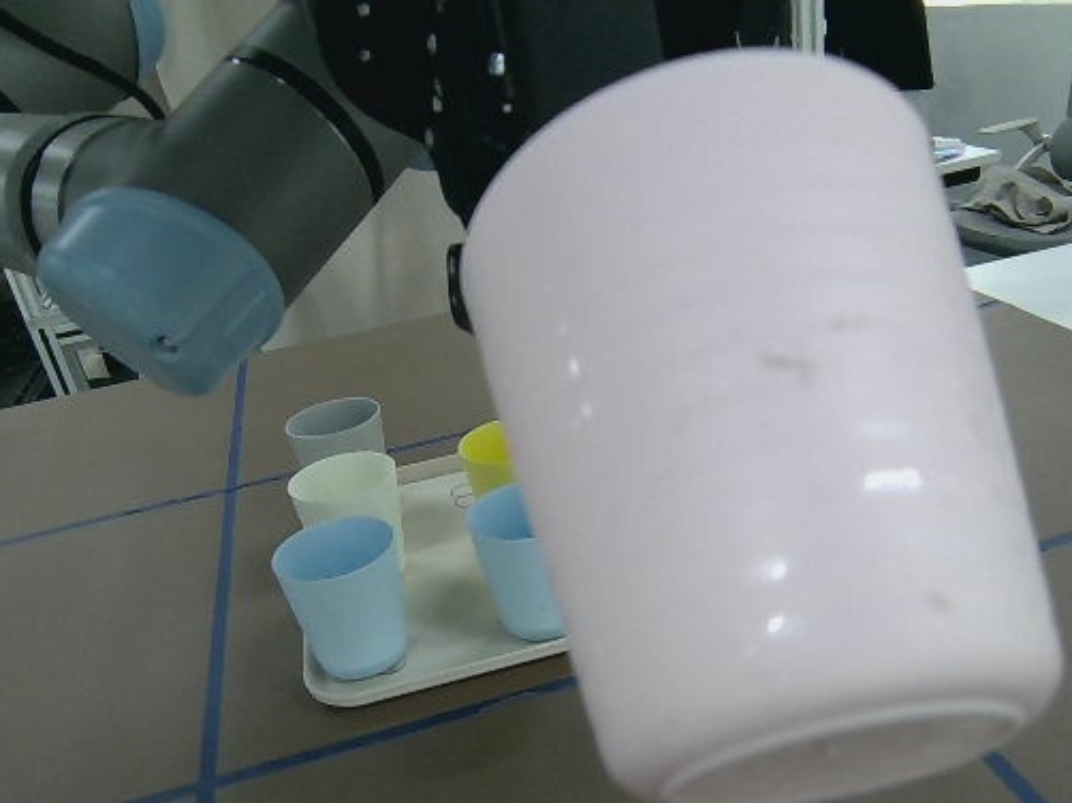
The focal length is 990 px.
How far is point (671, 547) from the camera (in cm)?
13.5
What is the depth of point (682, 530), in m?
0.134
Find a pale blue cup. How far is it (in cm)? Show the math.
Location: (336, 567)
Endpoints: (328, 521), (357, 678)
Apparent span = sqrt((357 - 328)^2 + (678 - 521)^2) = 160 px
Actual span: about 10.2 cm
Distance from the camera = focal length * actual span / apparent span = 990 * 10.2 / 160 = 63.1 cm
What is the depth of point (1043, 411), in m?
0.810
